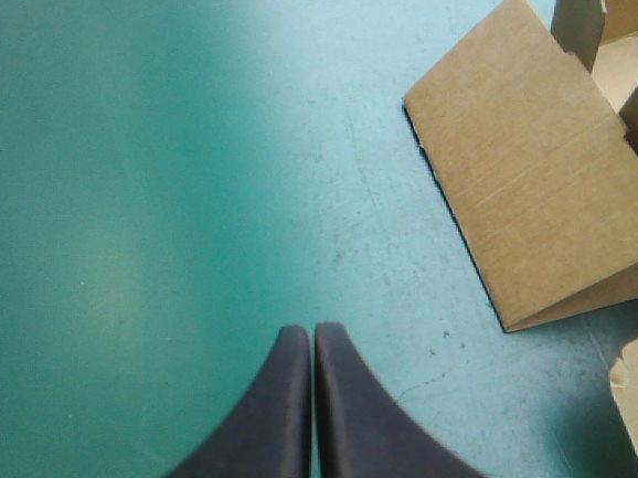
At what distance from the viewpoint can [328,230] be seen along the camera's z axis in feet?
1.109

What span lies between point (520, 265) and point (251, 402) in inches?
9.22

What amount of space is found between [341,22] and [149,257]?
9.33 inches

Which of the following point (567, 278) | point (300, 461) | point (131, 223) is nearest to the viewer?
point (300, 461)

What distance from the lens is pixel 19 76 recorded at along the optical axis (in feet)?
1.425

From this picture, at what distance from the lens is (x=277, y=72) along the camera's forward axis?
1.341ft

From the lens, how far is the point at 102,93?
416 mm

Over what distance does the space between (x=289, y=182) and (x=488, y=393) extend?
17.3 cm

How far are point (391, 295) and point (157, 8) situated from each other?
0.327 m

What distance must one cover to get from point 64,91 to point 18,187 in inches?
3.57

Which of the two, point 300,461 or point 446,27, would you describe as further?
point 446,27

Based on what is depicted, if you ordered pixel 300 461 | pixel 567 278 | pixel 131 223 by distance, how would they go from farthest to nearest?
pixel 131 223 > pixel 567 278 > pixel 300 461

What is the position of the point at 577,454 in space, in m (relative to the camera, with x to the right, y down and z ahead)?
(0.122, 0.101, 0.267)

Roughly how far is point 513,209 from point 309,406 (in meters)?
0.227

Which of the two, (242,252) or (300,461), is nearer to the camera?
(300,461)

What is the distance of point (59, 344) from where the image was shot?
32.0 cm

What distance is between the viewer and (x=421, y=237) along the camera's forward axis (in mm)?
329

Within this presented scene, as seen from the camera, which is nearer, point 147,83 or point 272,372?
point 272,372

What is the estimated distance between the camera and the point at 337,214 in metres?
0.343

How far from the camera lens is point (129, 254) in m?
0.344

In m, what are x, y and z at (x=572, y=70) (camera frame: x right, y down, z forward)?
(0.127, -0.085, 0.278)

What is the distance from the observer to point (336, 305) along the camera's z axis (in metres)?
0.314

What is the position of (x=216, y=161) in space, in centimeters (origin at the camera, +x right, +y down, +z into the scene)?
(-7.0, -5.3, 37.3)
